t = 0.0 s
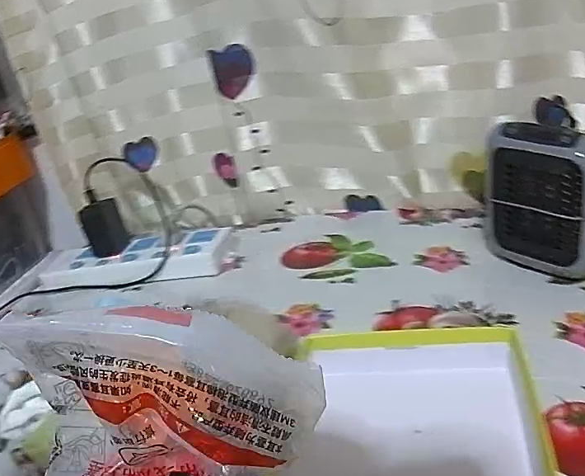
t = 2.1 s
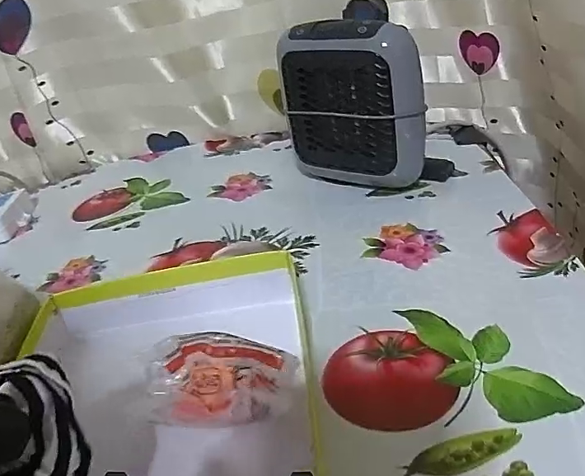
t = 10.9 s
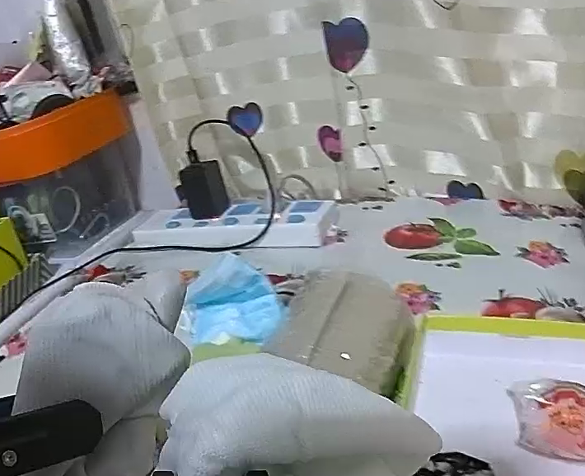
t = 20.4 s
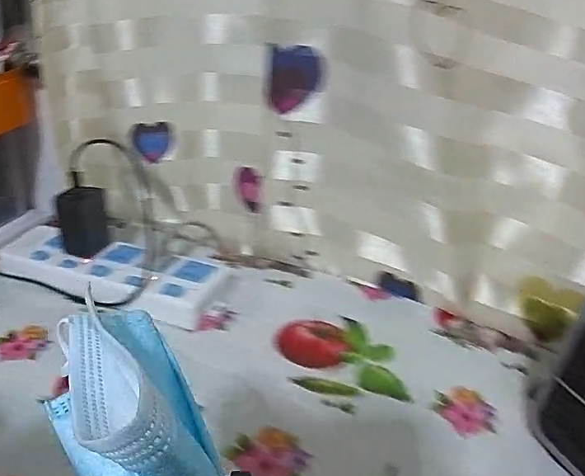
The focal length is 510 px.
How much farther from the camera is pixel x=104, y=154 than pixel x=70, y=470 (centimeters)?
24.8
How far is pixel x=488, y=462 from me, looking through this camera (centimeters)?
32.6
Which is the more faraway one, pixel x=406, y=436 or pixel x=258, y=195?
pixel x=258, y=195
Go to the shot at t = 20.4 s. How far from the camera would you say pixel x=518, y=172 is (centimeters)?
39.5
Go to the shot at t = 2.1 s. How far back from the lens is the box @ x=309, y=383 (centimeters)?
19.5
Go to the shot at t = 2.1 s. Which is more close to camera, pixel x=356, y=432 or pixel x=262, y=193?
pixel x=356, y=432
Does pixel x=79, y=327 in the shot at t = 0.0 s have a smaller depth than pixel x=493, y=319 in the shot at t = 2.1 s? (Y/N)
Y.
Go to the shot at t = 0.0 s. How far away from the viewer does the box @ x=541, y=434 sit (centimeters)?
23.4
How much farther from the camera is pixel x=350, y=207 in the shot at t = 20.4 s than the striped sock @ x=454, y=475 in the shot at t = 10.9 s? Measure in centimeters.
26.6
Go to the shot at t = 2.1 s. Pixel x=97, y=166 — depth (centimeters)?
57.4
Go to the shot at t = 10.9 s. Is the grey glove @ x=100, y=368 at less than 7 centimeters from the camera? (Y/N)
N.
